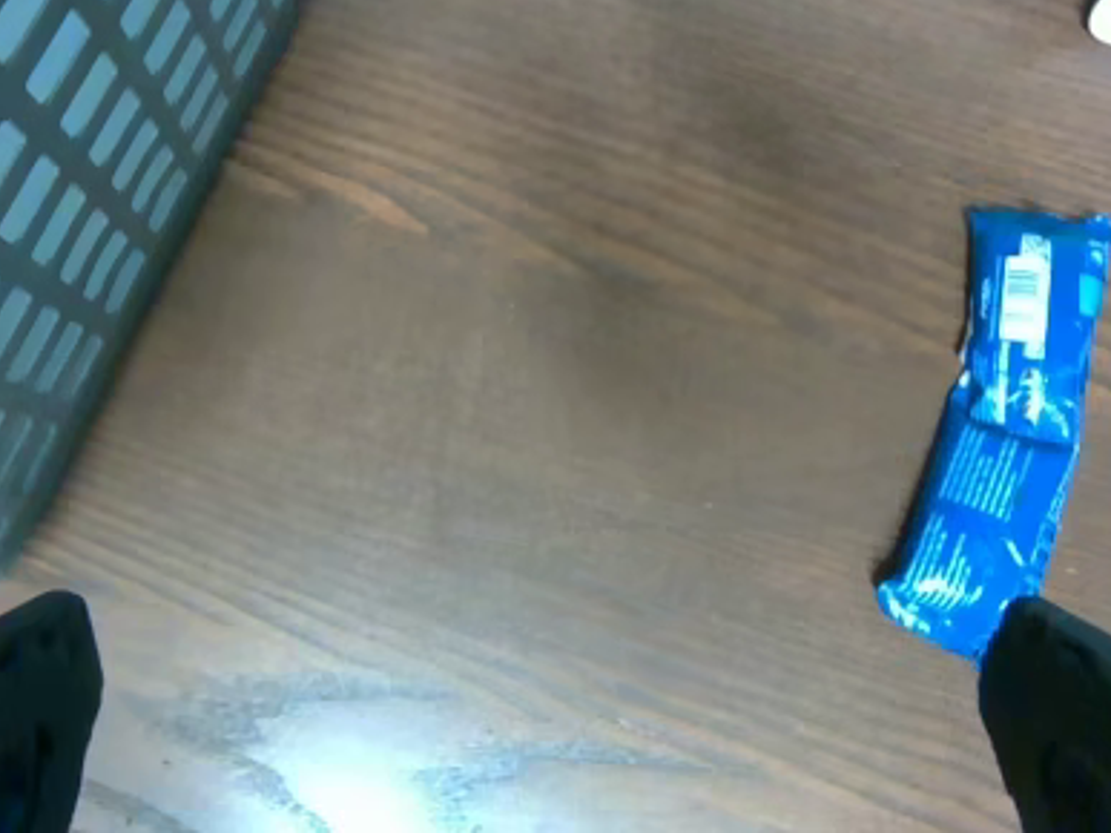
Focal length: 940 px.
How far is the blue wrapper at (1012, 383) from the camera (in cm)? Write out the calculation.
Actual span: about 18.8 cm
Edge pixels: (948, 646), (1053, 217)
Apparent span = sqrt((1053 - 948)^2 + (646 - 217)^2) = 442 px
Depth = focal length * actual span / apparent span = 940 * 18.8 / 442 = 40.0 cm
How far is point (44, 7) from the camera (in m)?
0.242
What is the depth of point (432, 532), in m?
0.388
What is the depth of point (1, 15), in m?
0.227
